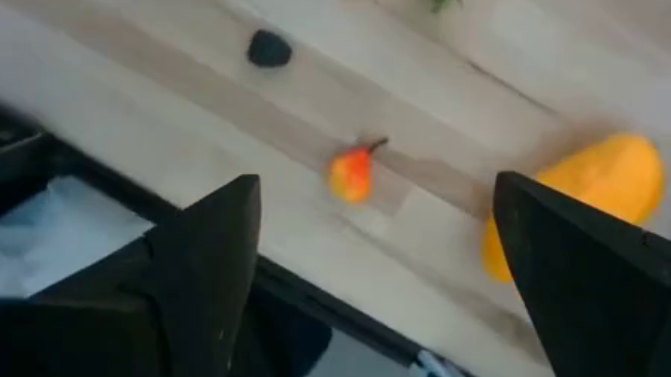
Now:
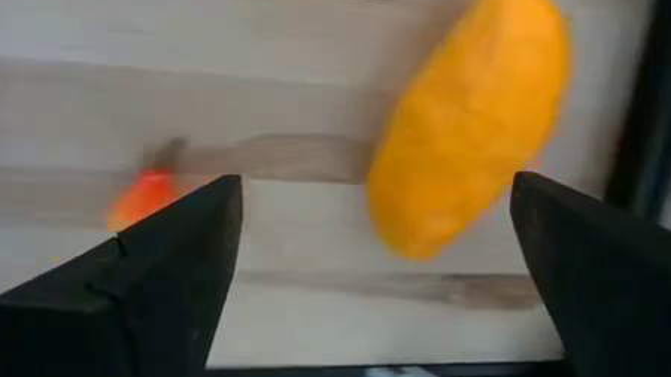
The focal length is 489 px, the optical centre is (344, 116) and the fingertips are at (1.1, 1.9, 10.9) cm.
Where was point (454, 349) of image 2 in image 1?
[488, 367]
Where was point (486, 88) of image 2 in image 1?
[596, 191]
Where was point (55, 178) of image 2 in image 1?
[306, 130]
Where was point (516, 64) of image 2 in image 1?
[620, 186]
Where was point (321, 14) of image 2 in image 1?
[505, 104]
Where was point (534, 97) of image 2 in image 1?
[623, 211]
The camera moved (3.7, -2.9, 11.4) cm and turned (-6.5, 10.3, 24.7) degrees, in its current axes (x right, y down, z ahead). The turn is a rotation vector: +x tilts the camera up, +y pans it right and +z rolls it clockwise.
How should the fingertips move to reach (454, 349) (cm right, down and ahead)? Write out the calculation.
In image 1: (488, 367)
Lens distortion: small
Without the rotation = (488, 367) rotated by (6.5, -10.3, -24.7) degrees = (466, 235)
Shift in y = 235 - 349 = -114 px
Pixels from centre = 235 - 116 = 119 px
Depth = (focal length · move down - pixels from centre · move ahead) / shift = (489 · (-2.9) - 119 · 11.4) / (-114) = (-1418.1 - 1356.6) / (-114) = -2774.7 / (-114) = 24.3 cm
Right of the camera = (x - centre x) · depth / focal length = (454 - 344) · 24.3 / 489 = 5.5 cm
Down from the camera = (y - centre y) · depth / focal length = (349 - 116) · 24.3 / 489 = 11.6 cm
From the fingertips = (right, down, depth) - fingertips = (5.5, 11.6, 24.3) - (1.1, 1.9, 10.9) = (4.4, 9.7, 13.4) cm
Between the fingers? no
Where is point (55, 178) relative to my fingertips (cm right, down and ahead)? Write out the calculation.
In image 1: (306, 130)
Lens distortion: small
Without the rotation = (306, 130) rotated by (6.5, -10.3, -24.7) degrees = (216, 110)
Shift in x = 216 - 55 = 161 px
Pixels from centre = 216 - 344 = -128 px
Depth = (focal length · move right - pixels from centre · move ahead) / shift = (489 · 3.7 - (-128) · 11.4) / 161 = (1809.3 - (-1459.2)) / 161 = 3268.5 / 161 = 20.3 cm
Right of the camera = (x - centre x) · depth / focal length = (55 - 344) · 20.3 / 489 = -12.0 cm
Down from the camera = (y - centre y) · depth / focal length = (178 - 116) · 20.3 / 489 = 2.6 cm
From the fingertips = (right, down, depth) - fingertips = (-12.0, 2.6, 20.3) - (1.1, 1.9, 10.9) = (-13.1, 0.7, 9.4) cm
Between the fingers? no
